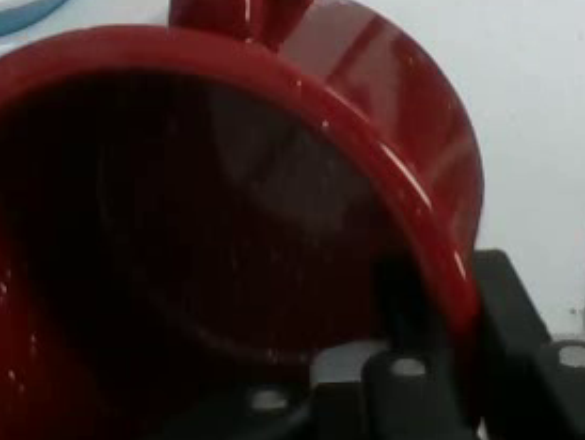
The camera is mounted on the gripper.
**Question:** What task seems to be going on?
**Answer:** The gripper seems to be picking up or moving a mug by its rim.

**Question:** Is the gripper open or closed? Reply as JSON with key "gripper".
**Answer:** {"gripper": "closed"}

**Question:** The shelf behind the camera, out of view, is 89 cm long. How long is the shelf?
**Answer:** The shelf is 89 cm long.

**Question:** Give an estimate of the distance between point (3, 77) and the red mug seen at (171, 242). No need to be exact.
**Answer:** Roughly 8 cm.

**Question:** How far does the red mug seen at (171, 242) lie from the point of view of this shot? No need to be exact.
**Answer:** The depth is 25 cm.

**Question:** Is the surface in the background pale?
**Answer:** Yes, it's pale.

